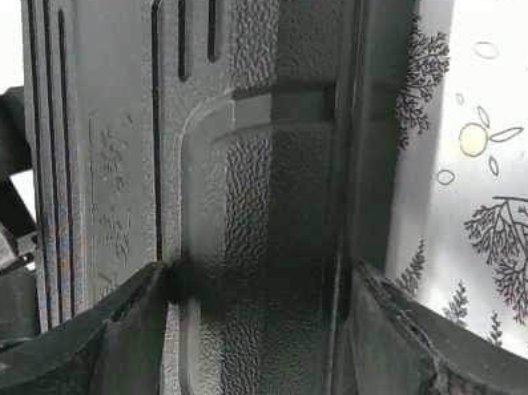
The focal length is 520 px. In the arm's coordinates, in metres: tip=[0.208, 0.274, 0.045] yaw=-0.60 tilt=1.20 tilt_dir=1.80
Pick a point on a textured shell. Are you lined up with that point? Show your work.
Textured shell: pixel (245, 84)
Spot straight below the gripper: (260, 274)
Gap right in the image ≈ 0.019 m, after correcting for the viewing angle (in raw pixels, the point is left of the landing spot)
Gap up in the image ≈ 0.052 m
Image right, in the arm's axes = (cos(yaw), sin(yaw)) = (cos(-0.60), sin(-0.60)) = (0.825, -0.565)
Image up, in the arm's axes = (-sin(yaw), cos(yaw)) = (0.565, 0.825)
Move = gap right × image right + gap up × image up = 0.019 × (0.825, -0.565) + 0.052 × (0.565, 0.825) = (0.045, 0.032) m
New position = tip + move = (0.208, 0.274) + (0.045, 0.032) = (0.253, 0.306) m
Distance to move = √(0.045² + 0.032²) = 0.055 m
Lined up (within 0.02 m)? 0.055 ≥ 0.02, so no
